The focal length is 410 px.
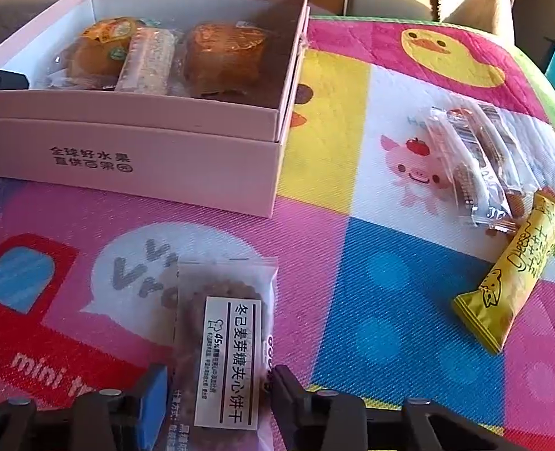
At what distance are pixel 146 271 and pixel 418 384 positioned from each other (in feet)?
0.45

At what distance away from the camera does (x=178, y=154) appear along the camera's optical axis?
0.20 m

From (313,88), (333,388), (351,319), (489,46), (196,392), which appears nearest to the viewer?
(196,392)

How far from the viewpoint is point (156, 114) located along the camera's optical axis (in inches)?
7.08

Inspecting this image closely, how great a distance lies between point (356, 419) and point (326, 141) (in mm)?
216

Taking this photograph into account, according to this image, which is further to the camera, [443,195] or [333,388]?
[443,195]

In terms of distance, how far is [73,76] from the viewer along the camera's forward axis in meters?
0.28

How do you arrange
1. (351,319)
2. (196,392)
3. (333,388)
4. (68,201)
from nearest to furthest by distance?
1. (196,392)
2. (333,388)
3. (351,319)
4. (68,201)

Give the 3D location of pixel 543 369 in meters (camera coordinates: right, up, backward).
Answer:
(0.144, -0.069, -0.176)

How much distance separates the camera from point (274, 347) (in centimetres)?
17.3

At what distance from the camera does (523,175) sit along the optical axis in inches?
10.89

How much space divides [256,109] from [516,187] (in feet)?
0.68

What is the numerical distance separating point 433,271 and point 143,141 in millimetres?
162

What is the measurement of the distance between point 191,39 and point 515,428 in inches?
12.28

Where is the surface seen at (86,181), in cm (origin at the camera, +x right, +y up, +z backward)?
(-10.6, 2.7, -21.7)

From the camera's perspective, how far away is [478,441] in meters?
0.07

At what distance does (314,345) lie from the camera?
0.17 m

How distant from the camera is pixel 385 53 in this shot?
382 mm

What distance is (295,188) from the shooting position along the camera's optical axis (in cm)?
24.0

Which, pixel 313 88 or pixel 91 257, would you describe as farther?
pixel 313 88

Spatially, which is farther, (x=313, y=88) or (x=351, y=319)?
(x=313, y=88)

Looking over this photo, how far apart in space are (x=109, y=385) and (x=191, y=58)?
0.22 metres

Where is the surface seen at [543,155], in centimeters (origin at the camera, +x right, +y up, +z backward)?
(23.2, 6.7, -30.3)
